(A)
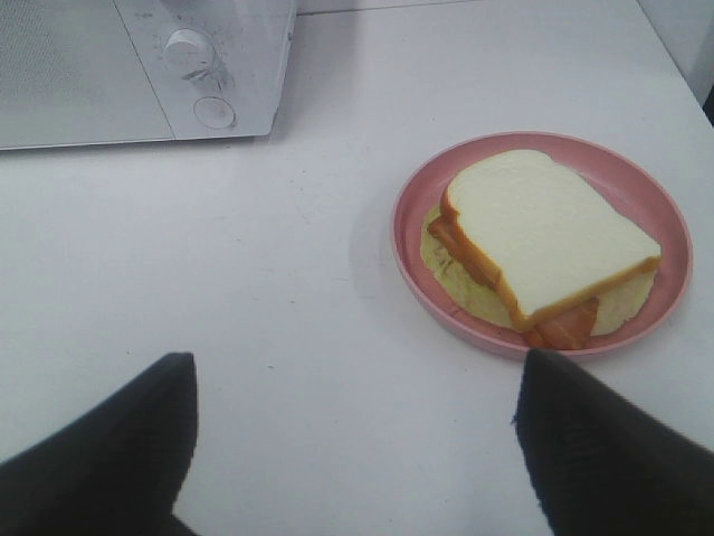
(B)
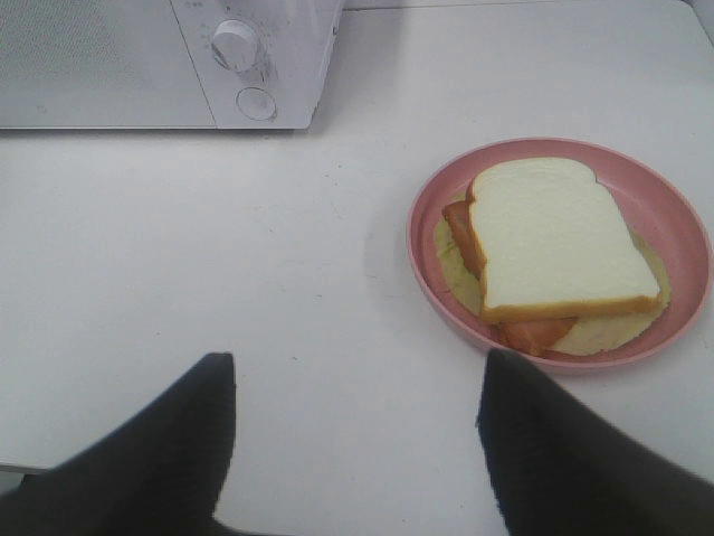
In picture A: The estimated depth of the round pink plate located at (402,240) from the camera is 42 centimetres.
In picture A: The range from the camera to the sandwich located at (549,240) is 37 centimetres.
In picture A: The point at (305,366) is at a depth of 39 centimetres.
